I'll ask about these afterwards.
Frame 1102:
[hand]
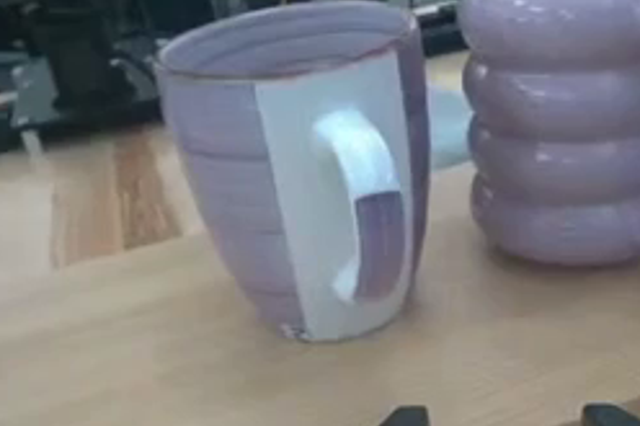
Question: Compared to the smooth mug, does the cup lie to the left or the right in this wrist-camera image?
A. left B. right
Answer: A

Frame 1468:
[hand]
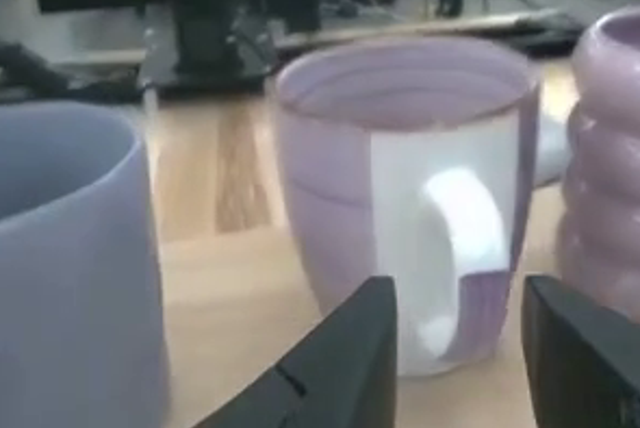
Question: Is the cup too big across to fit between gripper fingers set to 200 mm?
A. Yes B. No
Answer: B

